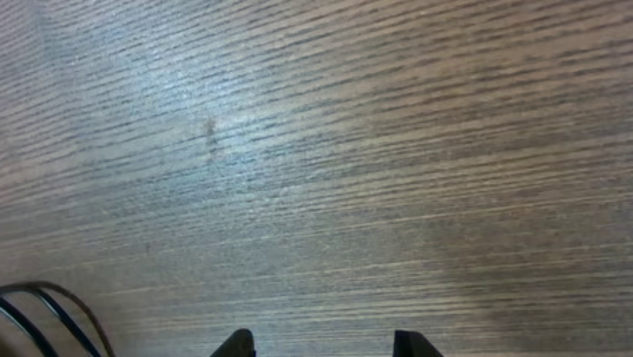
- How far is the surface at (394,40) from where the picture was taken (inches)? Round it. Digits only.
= 5
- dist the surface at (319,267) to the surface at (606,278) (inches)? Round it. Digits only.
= 4
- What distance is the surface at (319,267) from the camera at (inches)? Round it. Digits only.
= 6
